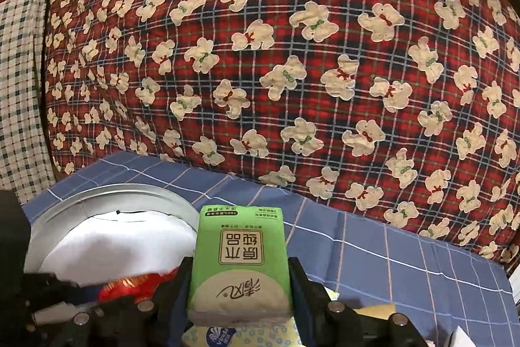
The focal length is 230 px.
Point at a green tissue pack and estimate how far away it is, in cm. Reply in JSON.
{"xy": [239, 287], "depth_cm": 9.7}
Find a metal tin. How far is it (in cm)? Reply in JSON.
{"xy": [123, 197], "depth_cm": 33.4}
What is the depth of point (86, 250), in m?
0.273
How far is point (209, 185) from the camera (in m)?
0.458
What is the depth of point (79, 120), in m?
0.620
